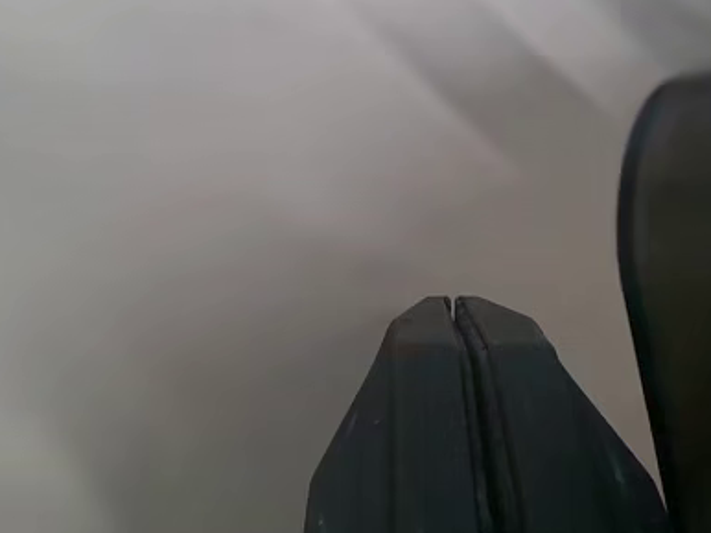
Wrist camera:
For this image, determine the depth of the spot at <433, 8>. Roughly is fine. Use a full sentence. The scene depth at the spot at <433, 8> is 17 cm.
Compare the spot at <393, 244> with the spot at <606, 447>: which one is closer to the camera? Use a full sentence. Out of the spot at <393, 244> and the spot at <606, 447>, closest to the camera is the spot at <606, 447>.
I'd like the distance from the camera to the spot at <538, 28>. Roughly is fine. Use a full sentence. The camera's distance to the spot at <538, 28> comes out to 18 cm.
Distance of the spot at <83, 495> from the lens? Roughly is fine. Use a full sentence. From where the picture was taken, the spot at <83, 495> is about 9 cm away.
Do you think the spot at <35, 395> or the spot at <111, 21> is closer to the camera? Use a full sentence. Of the spot at <111, 21> and the spot at <35, 395>, the one nearer the lens is the spot at <35, 395>.
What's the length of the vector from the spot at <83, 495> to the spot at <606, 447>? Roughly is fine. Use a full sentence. In the real scene, the spot at <83, 495> and the spot at <606, 447> are separated by 6 cm, point to point.
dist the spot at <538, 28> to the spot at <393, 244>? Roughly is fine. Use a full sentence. The distance of the spot at <538, 28> from the spot at <393, 244> is about 9 cm.
